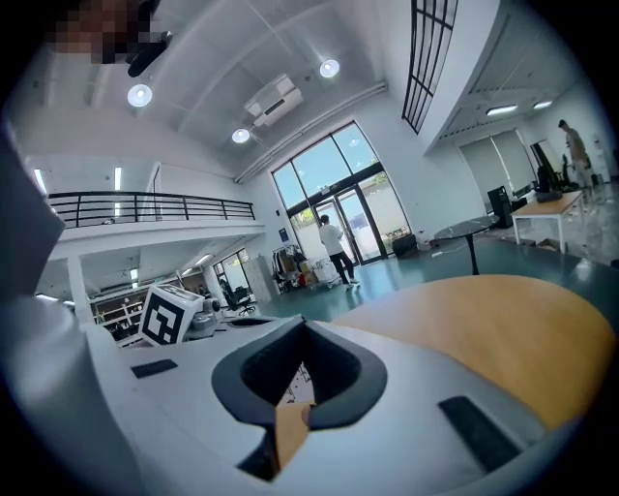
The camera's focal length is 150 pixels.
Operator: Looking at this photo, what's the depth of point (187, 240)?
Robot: 8.8 ft
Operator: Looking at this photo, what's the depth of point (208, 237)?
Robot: 10.3 ft
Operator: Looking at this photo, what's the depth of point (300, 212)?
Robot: 15.4 ft
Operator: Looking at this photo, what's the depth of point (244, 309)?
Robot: 15.6 ft
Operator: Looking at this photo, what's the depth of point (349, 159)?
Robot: 12.5 ft
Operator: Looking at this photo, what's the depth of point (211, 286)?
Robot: 20.4 ft
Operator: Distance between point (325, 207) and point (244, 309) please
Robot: 14.5 ft
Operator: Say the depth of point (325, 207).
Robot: 14.3 ft
